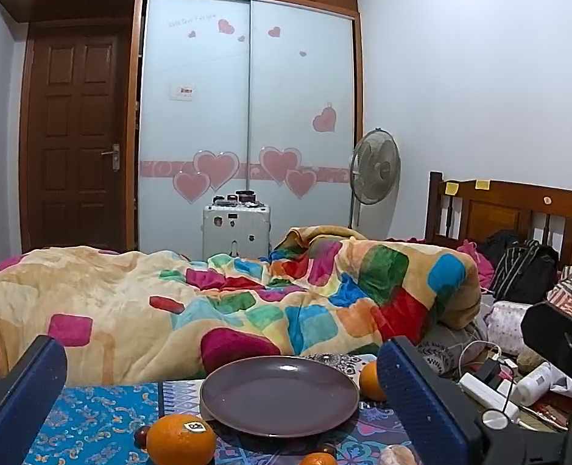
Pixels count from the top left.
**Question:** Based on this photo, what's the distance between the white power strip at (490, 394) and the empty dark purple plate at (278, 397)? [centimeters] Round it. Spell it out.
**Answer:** Fifty-five centimetres.

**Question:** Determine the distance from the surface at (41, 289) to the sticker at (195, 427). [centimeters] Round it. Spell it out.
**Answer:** Sixty-one centimetres.

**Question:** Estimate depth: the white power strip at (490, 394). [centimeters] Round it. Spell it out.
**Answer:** Sixty-nine centimetres.

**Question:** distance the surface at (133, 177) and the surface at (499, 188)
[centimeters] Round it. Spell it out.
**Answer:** One hundred ninety-five centimetres.

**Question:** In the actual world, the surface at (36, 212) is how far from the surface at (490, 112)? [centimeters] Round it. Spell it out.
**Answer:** Three hundred one centimetres.

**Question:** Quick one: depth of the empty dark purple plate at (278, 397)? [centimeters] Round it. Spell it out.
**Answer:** Forty-five centimetres.

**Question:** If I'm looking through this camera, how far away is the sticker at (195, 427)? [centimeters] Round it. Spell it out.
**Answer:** Thirty-one centimetres.

